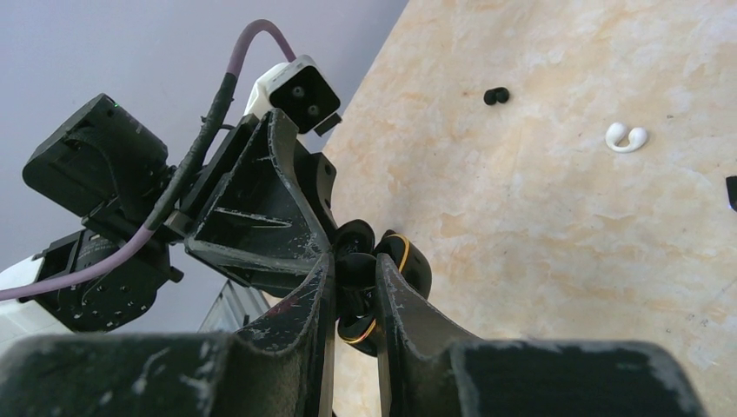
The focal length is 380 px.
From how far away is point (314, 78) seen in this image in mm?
261

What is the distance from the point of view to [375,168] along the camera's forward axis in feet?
1.732

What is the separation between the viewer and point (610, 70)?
0.337 m

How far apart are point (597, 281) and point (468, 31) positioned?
1.199 feet

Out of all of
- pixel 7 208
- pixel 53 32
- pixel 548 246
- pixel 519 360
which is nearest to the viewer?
pixel 519 360

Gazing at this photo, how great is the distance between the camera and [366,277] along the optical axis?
14.4 cm

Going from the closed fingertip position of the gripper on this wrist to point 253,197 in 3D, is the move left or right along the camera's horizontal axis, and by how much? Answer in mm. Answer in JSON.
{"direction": "left", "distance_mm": 61}

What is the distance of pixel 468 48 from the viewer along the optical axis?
0.486 m

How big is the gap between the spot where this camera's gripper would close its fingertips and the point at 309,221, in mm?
41

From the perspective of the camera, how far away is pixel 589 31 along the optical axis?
0.368m

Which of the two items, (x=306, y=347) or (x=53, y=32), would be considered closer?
(x=306, y=347)

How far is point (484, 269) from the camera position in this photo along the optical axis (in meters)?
0.350

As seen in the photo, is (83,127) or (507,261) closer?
(83,127)

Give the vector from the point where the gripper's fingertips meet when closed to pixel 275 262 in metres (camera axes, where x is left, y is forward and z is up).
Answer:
(0.039, 0.025, -0.003)

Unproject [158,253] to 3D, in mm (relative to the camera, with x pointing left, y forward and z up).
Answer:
(159, 283, -32)

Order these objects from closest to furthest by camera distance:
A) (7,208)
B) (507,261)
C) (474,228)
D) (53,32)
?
(507,261) → (474,228) → (53,32) → (7,208)

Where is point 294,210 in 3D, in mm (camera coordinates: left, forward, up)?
(38, 190, 0)

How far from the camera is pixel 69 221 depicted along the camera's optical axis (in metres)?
0.536

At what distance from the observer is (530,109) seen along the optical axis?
0.382 meters

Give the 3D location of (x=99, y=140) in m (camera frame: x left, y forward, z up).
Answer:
(0.168, 0.232, 0.044)

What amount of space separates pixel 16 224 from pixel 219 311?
1.049 feet

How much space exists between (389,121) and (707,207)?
1.237ft

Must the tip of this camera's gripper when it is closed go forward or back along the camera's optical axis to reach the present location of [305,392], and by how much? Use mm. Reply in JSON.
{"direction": "back", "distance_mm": 97}

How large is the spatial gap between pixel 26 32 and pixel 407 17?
1.697 feet

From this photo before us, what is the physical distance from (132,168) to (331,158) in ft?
1.275

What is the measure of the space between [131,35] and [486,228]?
0.521 m

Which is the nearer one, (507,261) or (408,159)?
(507,261)
